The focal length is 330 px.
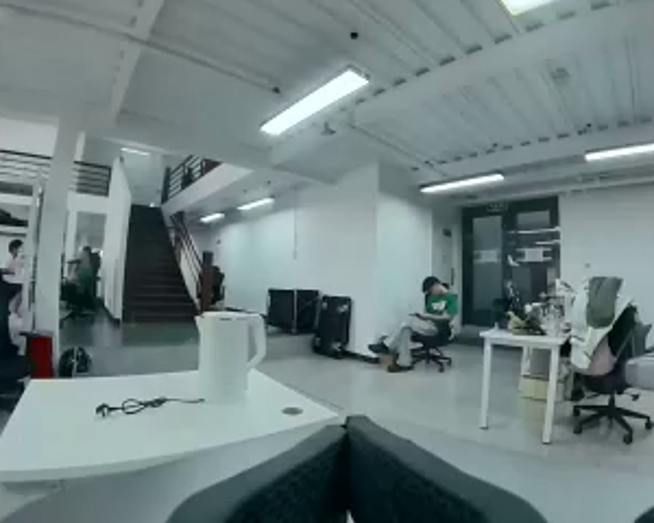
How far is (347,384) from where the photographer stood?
2.973 m

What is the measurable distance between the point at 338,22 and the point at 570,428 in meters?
3.026

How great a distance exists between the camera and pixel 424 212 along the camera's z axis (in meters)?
4.443

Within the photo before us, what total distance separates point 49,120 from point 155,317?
9.714 ft

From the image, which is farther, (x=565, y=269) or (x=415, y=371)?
(x=565, y=269)

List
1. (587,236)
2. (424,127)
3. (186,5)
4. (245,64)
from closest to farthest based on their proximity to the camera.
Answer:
1. (186,5)
2. (245,64)
3. (424,127)
4. (587,236)

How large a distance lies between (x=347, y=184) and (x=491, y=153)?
1823 mm

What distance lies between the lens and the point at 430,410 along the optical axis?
230.0 centimetres

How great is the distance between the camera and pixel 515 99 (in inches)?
91.44

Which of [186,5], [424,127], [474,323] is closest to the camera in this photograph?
[186,5]

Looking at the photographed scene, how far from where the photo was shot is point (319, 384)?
2967mm

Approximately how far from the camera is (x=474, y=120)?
2775mm

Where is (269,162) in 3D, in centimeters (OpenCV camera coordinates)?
(-68.4, -117.2, 375.7)

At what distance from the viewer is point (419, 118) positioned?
9.311ft

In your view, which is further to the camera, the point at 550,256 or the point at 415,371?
the point at 550,256

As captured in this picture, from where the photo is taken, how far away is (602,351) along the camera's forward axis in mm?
1538

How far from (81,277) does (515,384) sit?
541.9 cm

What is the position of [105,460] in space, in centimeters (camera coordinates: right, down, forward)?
(-37.7, 33.4, 44.3)

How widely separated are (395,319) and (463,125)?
2.386m

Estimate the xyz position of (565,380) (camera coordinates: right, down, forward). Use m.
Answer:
(2.034, 1.014, 2.312)

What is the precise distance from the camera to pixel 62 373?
6.914 ft

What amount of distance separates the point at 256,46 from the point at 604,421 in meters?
3.568
